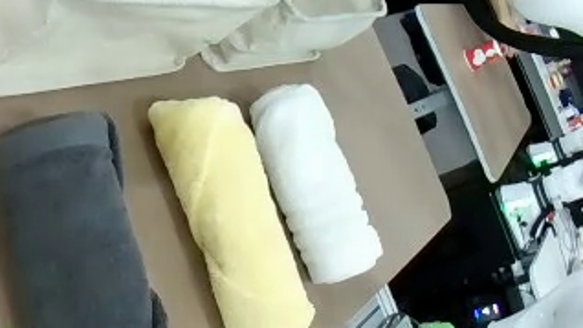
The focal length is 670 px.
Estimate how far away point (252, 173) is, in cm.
55.9
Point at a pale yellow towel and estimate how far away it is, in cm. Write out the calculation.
Location: (206, 142)
Edges: (193, 231), (272, 202)
Span in the image = √((272 - 193)² + (231 - 202)²) = 84 px
Real span ≈ 7.1 cm
Depth = focal length · real span / span in the image = 670 · 7.1 / 84 = 56.6 cm
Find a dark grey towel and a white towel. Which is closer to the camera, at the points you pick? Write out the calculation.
Dark grey towel: at (83, 294), depth ≈ 38.5 cm
White towel: at (307, 169), depth ≈ 66.3 cm
Compare the depths: 38.5 < 66.3
Closer: dark grey towel
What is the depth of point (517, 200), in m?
2.021
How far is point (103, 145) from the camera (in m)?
0.426
